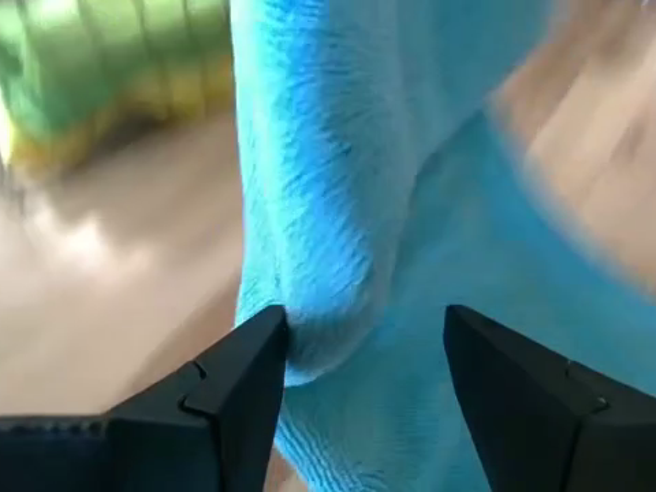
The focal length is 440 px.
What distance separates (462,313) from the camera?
0.325 ft

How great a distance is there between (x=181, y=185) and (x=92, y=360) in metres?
0.12

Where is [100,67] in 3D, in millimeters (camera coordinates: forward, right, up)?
(270, -139, 109)

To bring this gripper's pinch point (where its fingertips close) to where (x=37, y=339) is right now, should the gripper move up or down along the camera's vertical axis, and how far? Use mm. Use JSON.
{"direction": "down", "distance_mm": 26}

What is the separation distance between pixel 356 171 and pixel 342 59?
2.3 cm

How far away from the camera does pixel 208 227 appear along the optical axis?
253 mm

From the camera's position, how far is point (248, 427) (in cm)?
7.1

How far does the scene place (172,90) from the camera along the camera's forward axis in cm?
31.4

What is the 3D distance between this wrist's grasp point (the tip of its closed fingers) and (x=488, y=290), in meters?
0.11

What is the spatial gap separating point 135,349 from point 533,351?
0.18 m

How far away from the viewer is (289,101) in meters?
0.09

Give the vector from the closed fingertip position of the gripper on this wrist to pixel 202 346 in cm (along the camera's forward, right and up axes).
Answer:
(9.5, -6.9, -2.6)

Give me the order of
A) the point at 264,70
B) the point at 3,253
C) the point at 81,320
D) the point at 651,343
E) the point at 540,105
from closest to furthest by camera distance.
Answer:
1. the point at 264,70
2. the point at 651,343
3. the point at 81,320
4. the point at 3,253
5. the point at 540,105

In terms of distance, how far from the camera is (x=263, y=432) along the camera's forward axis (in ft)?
0.27

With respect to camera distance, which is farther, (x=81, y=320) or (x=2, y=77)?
(x=2, y=77)

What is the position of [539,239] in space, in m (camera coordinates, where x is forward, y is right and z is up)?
(0.222, 0.107, 0.003)

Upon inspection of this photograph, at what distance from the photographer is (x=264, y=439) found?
82 mm

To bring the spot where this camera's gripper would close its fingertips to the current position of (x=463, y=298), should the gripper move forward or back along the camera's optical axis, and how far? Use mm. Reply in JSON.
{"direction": "forward", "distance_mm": 88}

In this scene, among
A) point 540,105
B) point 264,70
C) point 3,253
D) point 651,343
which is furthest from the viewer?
point 540,105

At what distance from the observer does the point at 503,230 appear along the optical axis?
0.22 m

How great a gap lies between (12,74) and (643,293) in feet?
1.17

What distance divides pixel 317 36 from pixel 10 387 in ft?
0.69

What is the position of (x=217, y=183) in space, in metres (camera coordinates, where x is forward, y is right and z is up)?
(0.277, -0.068, 0.039)

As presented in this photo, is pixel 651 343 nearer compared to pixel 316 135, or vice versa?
pixel 316 135

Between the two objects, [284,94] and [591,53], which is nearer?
[284,94]

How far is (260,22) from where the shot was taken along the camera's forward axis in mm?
88
